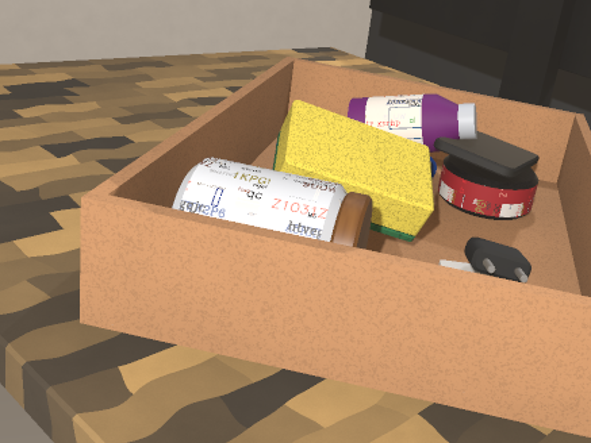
I want the one farther from the camera, the sponge located at 360,165 or the plug located at 497,259. -> the sponge
What distance is the phone located at 488,154 from the camera at? -> ~579 mm
Given 300 mm, is the point at 338,99 nearer the camera than that? -> no
